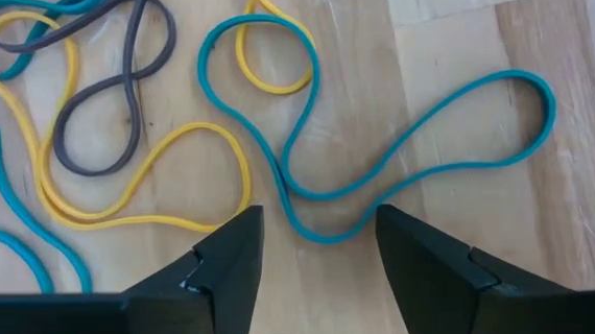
Along the viewing direction, how far away is pixel (x=455, y=177)? -> 11.2 cm
Estimate the distance from the camera to pixel (x=455, y=249). -> 7.6 cm
In this picture, how far from the camera is pixel (x=508, y=231)? -> 11.0 cm
Range to pixel (x=219, y=73)? -> 12.2 cm
